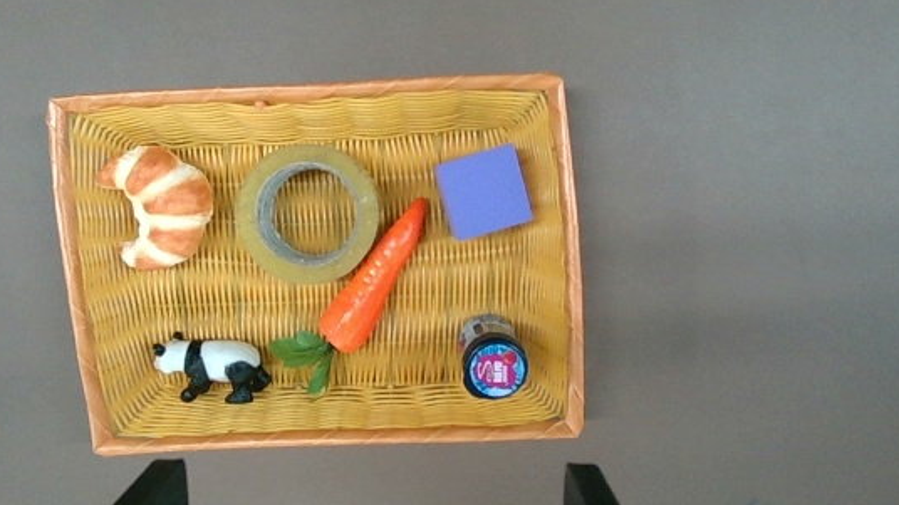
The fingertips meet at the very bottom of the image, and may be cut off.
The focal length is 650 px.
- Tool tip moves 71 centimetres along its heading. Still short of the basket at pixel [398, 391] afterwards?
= no
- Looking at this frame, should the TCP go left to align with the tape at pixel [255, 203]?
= yes
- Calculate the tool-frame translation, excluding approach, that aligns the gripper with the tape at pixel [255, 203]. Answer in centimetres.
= left 11.5 / up 7.3
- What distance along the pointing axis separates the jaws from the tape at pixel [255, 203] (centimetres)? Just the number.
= 35.0
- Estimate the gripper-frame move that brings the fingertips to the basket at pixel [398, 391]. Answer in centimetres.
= left 0.6 / down 8.9 / forward 39.2
